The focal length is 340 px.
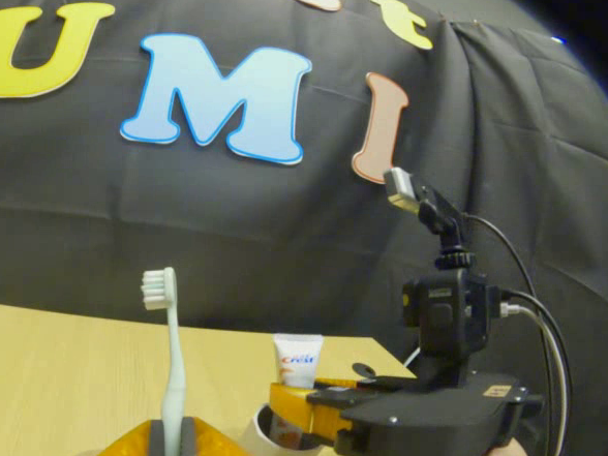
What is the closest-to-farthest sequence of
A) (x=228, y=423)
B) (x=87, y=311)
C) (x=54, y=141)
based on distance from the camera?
(x=228, y=423) → (x=54, y=141) → (x=87, y=311)

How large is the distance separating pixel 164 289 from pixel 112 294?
0.605 metres

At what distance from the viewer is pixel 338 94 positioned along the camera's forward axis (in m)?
0.806

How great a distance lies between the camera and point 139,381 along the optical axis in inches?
15.53

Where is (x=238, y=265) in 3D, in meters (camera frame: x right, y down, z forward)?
(-0.157, 0.101, 0.769)

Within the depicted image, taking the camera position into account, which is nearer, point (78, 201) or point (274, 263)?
point (78, 201)

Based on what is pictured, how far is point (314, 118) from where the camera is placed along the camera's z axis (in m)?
0.787

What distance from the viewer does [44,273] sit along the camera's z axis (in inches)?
21.70

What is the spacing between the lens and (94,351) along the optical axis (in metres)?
0.420

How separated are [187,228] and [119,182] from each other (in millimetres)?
193

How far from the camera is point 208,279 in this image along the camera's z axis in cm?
74.1

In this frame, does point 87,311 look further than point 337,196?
No

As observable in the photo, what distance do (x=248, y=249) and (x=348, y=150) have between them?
15.61 inches

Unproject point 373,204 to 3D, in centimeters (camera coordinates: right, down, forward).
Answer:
(20.1, -7.8, 91.0)

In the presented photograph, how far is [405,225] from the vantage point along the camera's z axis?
3.216 feet

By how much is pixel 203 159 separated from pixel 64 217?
1.128ft

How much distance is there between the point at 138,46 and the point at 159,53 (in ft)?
0.185

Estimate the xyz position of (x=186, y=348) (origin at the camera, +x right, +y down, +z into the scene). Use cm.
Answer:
(-21.3, 26.1, 55.0)

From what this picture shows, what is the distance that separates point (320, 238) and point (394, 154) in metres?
0.365

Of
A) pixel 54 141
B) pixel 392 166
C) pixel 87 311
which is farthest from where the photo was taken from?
pixel 392 166

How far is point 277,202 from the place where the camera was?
783 mm

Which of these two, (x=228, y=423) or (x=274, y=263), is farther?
(x=274, y=263)

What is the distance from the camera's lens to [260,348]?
654 millimetres
